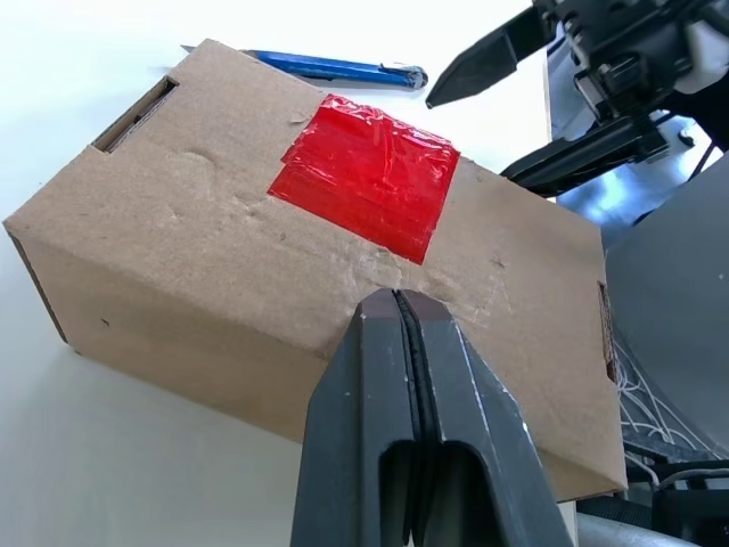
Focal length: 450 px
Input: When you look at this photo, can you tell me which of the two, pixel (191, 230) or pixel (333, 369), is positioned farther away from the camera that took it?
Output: pixel (191, 230)
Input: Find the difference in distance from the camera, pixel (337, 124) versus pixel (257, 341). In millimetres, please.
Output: 28
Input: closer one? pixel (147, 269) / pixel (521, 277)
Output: pixel (147, 269)
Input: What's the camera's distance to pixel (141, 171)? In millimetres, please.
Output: 113
